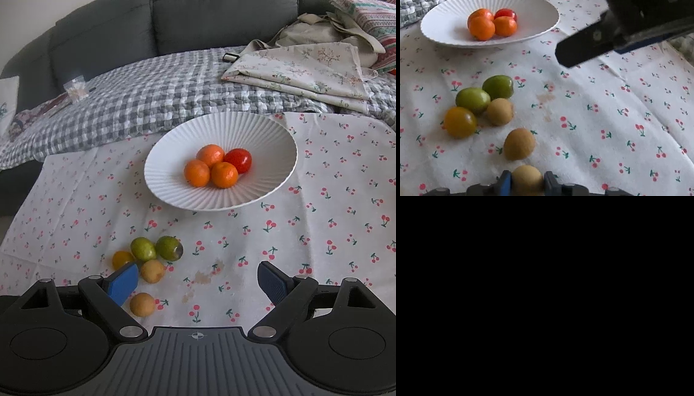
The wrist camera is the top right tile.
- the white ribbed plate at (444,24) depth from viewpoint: 27cm
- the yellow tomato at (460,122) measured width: 3cm
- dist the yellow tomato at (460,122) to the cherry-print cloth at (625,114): 18cm
